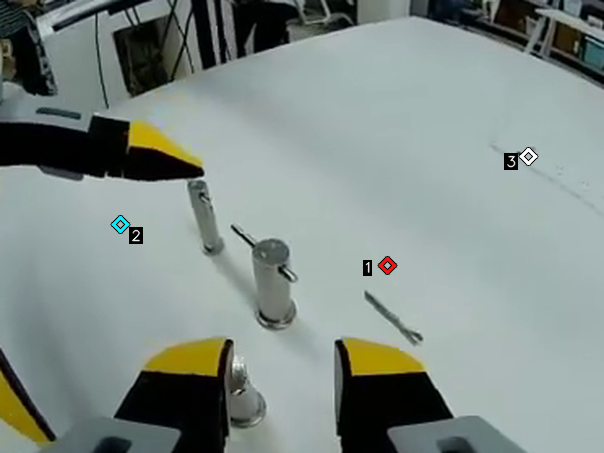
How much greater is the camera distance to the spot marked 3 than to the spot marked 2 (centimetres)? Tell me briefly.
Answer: It's 7.9 cm farther away.
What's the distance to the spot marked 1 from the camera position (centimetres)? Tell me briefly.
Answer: It's 25.3 cm away.
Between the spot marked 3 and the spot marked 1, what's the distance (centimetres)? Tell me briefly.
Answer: It comes to 26.8 cm.
